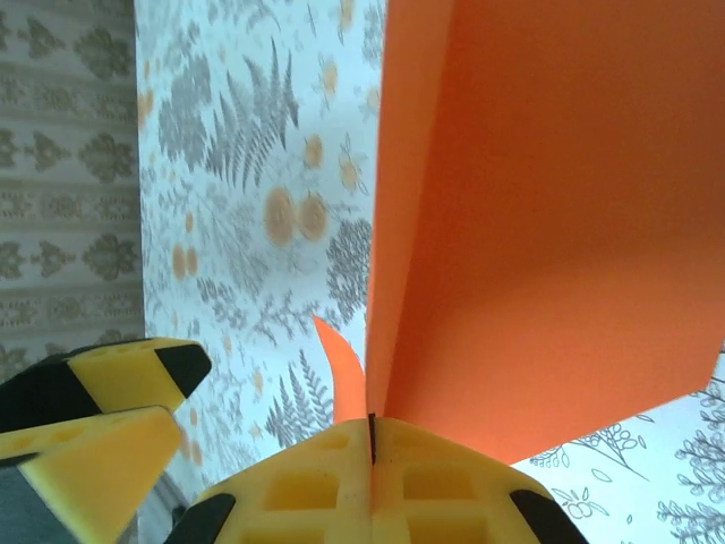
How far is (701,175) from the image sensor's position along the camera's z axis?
4.05 inches

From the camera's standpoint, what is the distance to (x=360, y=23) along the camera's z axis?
0.230 m

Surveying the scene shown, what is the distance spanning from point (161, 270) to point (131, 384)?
0.348 meters

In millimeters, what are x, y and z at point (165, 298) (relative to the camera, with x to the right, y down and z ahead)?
(-231, 31, 509)

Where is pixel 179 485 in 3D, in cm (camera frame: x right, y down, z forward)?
(-22.0, 25.3, 51.8)

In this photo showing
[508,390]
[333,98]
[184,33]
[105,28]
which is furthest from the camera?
[105,28]

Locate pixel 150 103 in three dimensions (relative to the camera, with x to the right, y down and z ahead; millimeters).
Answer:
(-253, -197, 514)

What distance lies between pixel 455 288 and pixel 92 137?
0.650 meters

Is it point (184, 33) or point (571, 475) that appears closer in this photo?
point (571, 475)

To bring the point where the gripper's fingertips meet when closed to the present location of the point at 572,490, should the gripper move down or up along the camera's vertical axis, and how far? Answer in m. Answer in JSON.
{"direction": "down", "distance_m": 0.044}

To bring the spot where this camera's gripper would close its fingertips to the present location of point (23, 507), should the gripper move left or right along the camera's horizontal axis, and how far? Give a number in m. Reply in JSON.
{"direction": "left", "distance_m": 0.091}

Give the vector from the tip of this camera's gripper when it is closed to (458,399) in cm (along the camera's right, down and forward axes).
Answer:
(2.9, 0.6, 4.9)

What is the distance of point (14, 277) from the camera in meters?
0.560

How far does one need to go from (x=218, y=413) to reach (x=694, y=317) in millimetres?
392

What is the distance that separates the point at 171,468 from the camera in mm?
539

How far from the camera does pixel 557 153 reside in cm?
11.2

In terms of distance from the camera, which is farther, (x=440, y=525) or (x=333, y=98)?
(x=333, y=98)

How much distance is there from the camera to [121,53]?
62.0 centimetres

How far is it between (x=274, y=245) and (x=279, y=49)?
0.431 ft

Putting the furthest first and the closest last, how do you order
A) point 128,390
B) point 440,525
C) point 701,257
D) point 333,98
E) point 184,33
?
point 184,33, point 333,98, point 128,390, point 701,257, point 440,525

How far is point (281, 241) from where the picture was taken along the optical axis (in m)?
0.305

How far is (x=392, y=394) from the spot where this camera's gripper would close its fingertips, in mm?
57

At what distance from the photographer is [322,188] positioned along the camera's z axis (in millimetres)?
265

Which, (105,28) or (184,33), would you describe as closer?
(184,33)

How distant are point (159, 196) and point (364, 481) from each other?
517mm

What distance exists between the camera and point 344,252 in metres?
0.252

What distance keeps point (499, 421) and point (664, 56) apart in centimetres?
10.8
